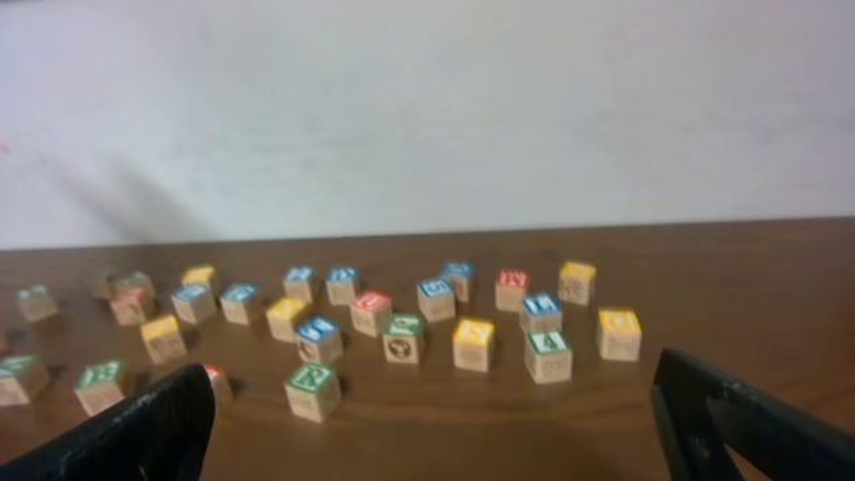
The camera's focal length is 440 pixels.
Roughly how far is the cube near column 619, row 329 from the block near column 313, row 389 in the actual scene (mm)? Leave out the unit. 253
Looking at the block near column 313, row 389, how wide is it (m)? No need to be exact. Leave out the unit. 0.04
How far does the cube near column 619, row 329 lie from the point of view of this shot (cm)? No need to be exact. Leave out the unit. 36
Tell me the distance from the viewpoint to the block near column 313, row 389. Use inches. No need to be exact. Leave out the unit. 13
